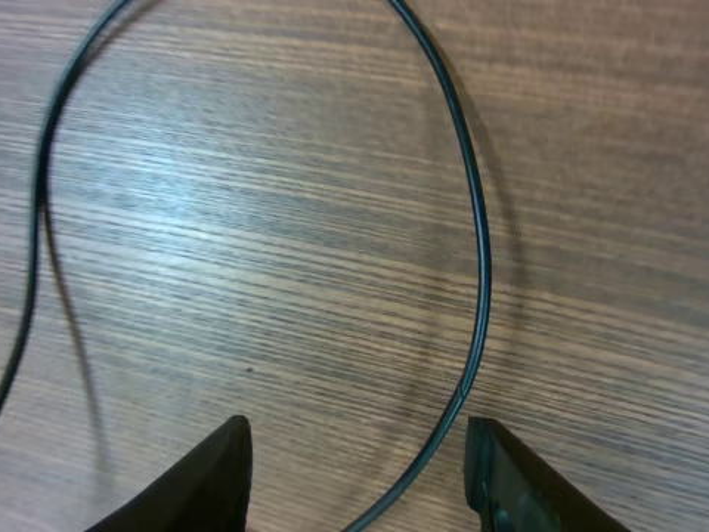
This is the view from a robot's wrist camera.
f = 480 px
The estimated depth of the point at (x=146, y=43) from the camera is 17.0 centimeters.
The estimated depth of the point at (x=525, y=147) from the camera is 14.3 centimeters.
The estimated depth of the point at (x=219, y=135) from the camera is 16.3 centimeters.
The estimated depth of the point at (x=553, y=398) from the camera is 13.8 centimeters.
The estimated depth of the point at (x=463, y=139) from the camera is 14.6 centimeters.
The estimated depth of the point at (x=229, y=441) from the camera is 8.0 centimeters.
